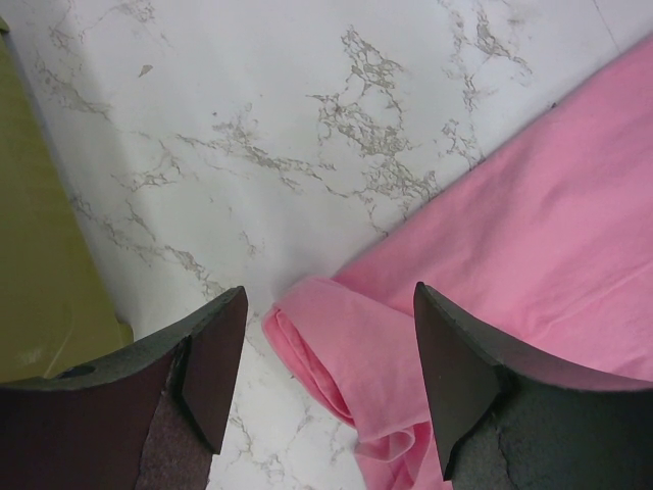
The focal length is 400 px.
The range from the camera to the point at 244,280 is 12 inches.
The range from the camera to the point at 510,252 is 10 inches.
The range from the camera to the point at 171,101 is 11 inches.
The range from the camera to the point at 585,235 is 11 inches.
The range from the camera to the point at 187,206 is 12 inches.
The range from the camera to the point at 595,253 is 11 inches.
